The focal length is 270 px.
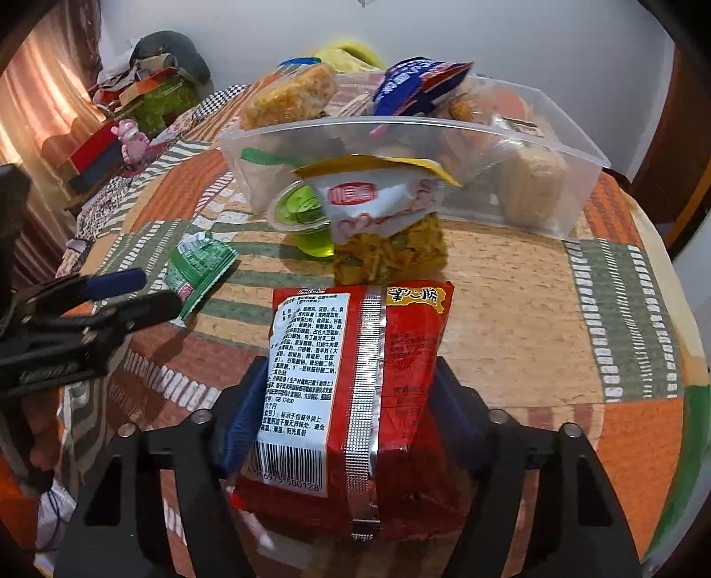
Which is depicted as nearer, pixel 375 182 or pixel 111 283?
pixel 375 182

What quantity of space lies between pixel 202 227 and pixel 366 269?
0.592ft

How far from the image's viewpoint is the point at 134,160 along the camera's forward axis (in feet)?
2.353

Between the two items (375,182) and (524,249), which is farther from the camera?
(524,249)

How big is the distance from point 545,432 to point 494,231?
0.428 feet

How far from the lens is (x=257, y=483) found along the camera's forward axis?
78 millimetres

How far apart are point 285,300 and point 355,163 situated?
63 mm

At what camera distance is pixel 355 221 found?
102 mm

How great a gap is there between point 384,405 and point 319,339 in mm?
34

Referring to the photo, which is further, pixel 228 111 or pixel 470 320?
pixel 228 111

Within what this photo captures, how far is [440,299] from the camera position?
0.103 m

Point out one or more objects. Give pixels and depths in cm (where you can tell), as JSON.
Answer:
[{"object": "green packet", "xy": [196, 267], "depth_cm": 15.9}, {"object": "clear plastic bin", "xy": [556, 147]}, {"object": "green jelly cup", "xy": [307, 218], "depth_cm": 13.5}, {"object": "red snack packet", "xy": [356, 356], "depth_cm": 9.4}, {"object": "blue packet", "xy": [418, 85], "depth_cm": 14.0}]

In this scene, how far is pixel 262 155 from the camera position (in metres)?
0.154

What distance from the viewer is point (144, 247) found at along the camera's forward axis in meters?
0.238

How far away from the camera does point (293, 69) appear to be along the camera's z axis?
539mm

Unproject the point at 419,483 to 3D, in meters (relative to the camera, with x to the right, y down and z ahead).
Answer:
(0.024, 0.063, 0.074)

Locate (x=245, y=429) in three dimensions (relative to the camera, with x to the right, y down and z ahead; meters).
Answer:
(-0.032, 0.042, 0.074)

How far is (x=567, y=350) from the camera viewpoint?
106 millimetres
